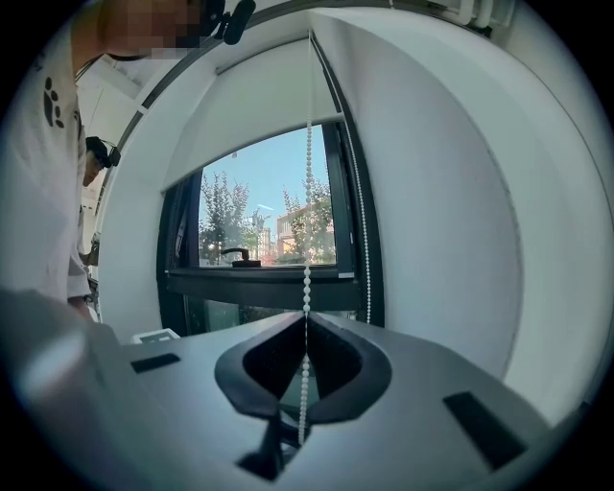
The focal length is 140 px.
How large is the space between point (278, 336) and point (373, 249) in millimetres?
220

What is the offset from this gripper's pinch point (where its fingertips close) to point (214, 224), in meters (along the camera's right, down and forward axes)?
(-0.367, -0.129, 0.412)

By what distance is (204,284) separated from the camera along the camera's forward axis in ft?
1.28

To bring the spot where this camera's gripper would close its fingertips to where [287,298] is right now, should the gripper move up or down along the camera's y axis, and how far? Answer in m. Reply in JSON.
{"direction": "down", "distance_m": 0.075}

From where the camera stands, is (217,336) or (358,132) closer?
(217,336)

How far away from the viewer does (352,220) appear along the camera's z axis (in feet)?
0.98

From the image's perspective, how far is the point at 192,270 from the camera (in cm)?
40.5

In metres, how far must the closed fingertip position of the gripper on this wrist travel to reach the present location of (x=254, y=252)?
0.40

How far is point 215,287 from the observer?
1.240ft

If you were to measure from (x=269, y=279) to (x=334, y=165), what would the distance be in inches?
12.40

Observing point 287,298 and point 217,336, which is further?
point 287,298

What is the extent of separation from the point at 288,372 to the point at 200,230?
2.178 ft

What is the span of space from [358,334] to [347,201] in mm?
281

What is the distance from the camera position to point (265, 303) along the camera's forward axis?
0.34 m

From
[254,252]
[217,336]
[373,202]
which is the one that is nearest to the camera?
[217,336]

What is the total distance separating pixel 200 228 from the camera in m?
0.54

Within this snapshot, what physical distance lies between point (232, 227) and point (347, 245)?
0.41m

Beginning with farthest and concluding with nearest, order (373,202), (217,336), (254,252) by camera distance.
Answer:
(254,252) > (373,202) > (217,336)

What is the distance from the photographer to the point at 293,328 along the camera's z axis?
84 mm

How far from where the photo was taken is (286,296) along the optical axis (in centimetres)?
32.3

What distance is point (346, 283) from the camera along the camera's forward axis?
0.29 metres

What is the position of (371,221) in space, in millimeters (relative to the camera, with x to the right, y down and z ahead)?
(116, -41, 249)

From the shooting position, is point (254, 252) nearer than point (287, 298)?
No

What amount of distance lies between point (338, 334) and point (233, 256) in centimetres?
50.3

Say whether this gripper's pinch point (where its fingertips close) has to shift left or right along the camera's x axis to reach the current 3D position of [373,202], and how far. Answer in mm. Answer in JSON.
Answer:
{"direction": "right", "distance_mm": 129}

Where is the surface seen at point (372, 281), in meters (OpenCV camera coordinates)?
(0.112, 0.065, 0.235)

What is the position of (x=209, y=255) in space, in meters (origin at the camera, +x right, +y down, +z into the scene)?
(-0.397, 0.048, 0.519)
